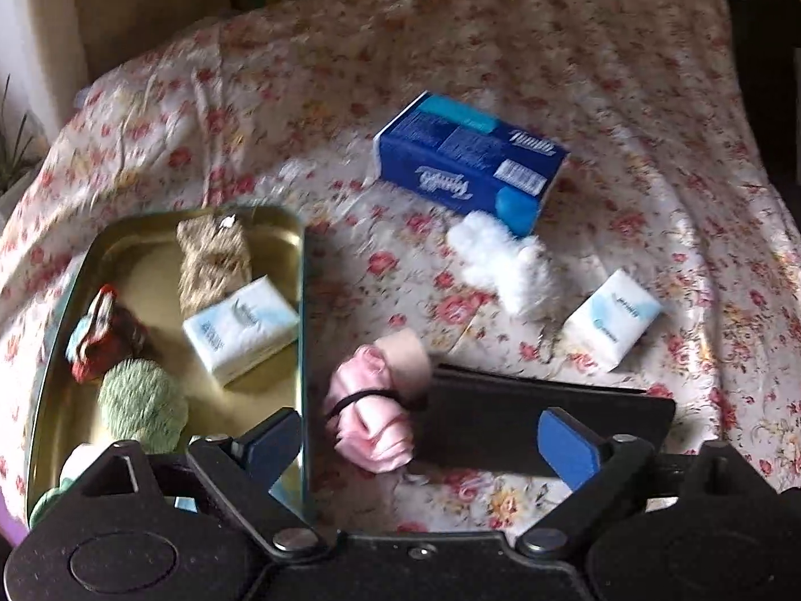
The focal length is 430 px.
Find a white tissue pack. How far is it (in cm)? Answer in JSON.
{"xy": [242, 328], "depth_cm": 25.7}
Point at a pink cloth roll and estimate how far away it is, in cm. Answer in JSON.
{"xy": [370, 414], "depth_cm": 23.4}
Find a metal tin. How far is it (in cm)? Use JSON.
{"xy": [288, 217], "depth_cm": 32.5}
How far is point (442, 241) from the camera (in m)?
0.35
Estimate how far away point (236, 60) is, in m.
0.36
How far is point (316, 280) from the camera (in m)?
0.32
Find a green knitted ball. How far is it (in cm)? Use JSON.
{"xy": [143, 403], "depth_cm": 19.9}
